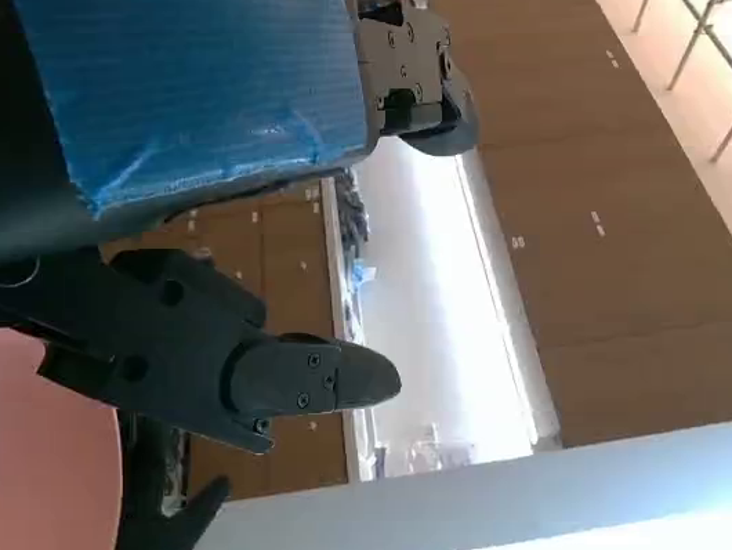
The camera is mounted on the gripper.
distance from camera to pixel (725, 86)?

around 260 cm

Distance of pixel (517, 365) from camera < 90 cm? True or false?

false

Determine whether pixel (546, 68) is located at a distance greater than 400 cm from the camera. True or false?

false

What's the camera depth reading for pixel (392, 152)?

around 267 cm

